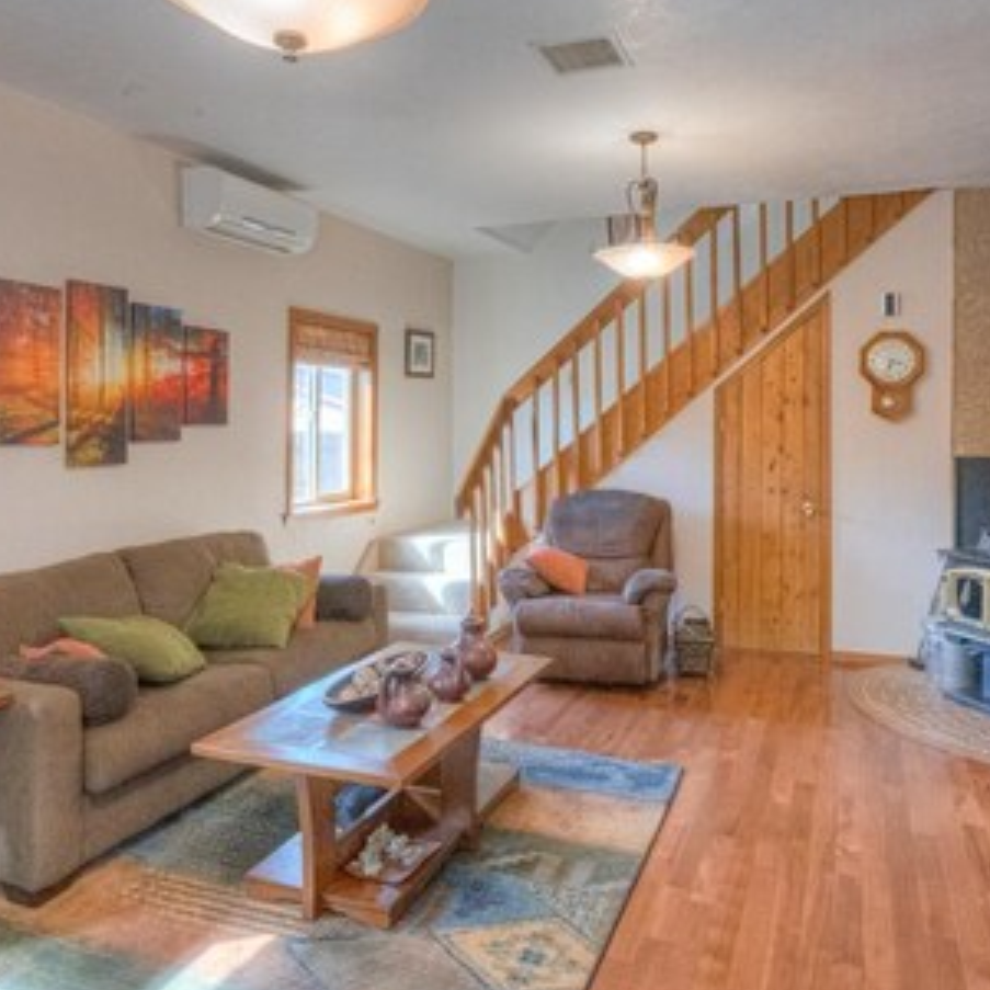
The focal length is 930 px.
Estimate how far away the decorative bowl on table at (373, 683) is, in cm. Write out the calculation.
Edges: (330, 706), (421, 651)
Physical span ≈ 34.1 cm
Span in pixels = √((421 - 330)² + (706 - 651)²) = 106 px
Depth = focal length × physical span / span in pixels = 930 × 34.1 / 106 = 299.2 cm
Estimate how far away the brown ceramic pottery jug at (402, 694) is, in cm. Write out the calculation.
Edges: (405, 667), (405, 729)
Physical span ≈ 18.7 cm
Span in pixels = 729 - 667 = 62 px
Depth = focal length × physical span / span in pixels = 930 × 18.7 / 62 = 280.5 cm
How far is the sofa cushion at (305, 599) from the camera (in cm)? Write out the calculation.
Edges: (295, 560), (311, 625)
Physical span ≈ 31.5 cm
Span in pixels = √((311 - 295)² + (625 - 560)²) = 67 px
Depth = focal length × physical span / span in pixels = 930 × 31.5 / 67 = 437.2 cm
